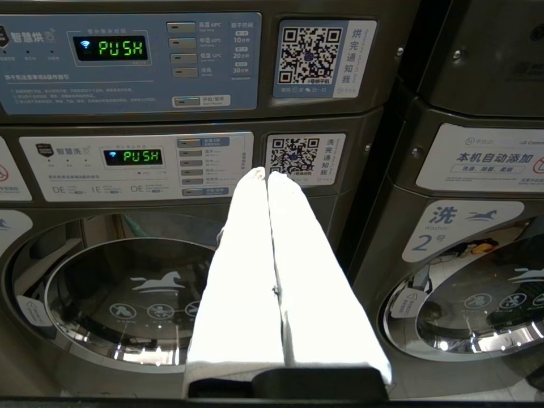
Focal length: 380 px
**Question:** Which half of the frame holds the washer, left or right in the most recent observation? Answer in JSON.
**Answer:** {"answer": "right"}

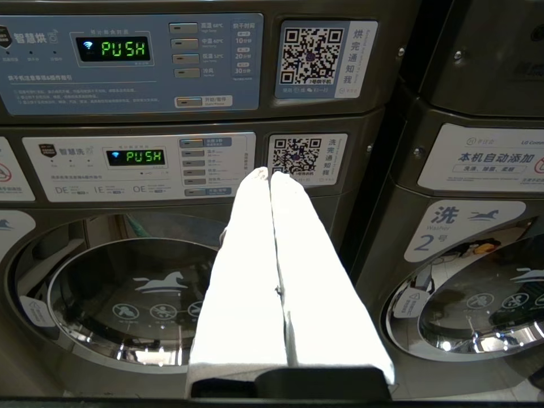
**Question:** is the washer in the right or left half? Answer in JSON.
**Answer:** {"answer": "left"}

